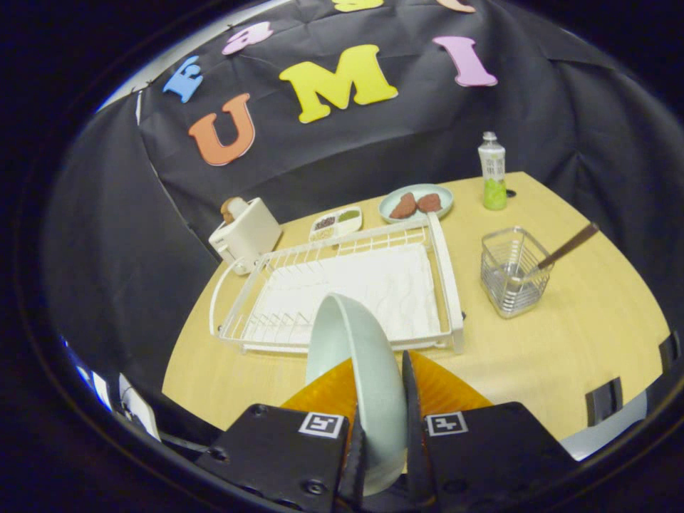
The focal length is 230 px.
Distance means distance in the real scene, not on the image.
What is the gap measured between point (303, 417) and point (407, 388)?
56 millimetres

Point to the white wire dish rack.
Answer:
[345, 284]

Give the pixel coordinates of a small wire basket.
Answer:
(511, 273)

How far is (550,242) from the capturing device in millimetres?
318

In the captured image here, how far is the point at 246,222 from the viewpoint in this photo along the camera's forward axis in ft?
1.971

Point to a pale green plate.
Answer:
(361,357)

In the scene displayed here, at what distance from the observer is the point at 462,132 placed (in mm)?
600

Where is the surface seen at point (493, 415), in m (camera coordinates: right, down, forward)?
(0.051, 0.068, 0.049)

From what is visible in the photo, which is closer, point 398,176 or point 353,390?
point 353,390

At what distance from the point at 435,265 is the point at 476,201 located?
28.8cm

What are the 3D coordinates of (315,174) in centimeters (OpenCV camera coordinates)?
(-11.1, -35.0, 80.8)

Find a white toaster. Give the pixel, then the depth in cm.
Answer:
(246,234), 59.3 cm

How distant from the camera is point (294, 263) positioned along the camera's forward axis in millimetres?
554

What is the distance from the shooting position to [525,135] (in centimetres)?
51.7

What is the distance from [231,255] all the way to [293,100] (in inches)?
24.55

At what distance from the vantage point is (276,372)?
1.182 feet

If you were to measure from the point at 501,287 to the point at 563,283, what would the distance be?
0.149 m

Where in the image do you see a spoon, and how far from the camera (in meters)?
(563, 251), 0.171 meters

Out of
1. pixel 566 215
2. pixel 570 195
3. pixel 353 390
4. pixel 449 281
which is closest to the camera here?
pixel 353 390

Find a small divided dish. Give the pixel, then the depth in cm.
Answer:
(335, 223), 68.0 cm

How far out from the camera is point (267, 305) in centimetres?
49.9

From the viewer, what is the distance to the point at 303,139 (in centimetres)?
71.6

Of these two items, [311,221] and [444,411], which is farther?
[311,221]
